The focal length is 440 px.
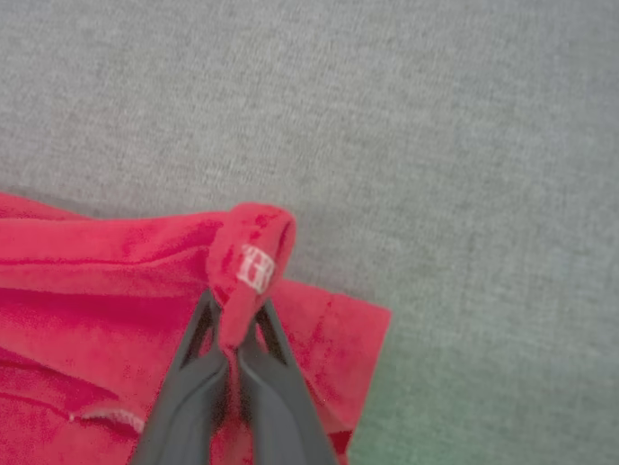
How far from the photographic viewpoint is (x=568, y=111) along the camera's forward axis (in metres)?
0.187

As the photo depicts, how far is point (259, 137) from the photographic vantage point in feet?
0.562

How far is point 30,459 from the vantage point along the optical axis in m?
0.129

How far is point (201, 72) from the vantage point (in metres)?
0.179

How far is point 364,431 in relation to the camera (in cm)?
14.4

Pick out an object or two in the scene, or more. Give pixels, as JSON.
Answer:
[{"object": "bunched red hem", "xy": [253, 257]}]

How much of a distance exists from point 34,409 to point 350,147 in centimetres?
14.4

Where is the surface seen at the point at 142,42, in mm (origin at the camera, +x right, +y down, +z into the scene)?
(-72, -84, 183)

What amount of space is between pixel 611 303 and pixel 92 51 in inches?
8.58

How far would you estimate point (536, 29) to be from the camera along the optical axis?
0.201 m

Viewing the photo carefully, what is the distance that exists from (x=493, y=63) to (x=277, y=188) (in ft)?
0.339

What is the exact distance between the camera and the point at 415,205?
0.168 m

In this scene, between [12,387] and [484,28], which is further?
[484,28]

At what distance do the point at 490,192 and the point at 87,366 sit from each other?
0.493ft

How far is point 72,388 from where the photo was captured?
0.446ft

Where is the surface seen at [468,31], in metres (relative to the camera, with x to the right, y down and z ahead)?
(0.065, -0.084, 0.197)
